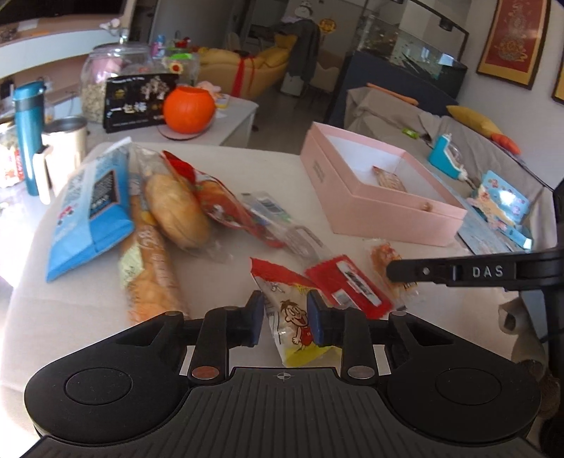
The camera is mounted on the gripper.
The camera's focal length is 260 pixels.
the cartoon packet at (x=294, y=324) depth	0.141 meters
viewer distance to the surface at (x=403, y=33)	1.486 meters
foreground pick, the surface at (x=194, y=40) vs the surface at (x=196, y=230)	the surface at (x=196, y=230)
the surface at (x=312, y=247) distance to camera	0.243 meters
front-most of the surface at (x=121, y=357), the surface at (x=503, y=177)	the surface at (x=121, y=357)
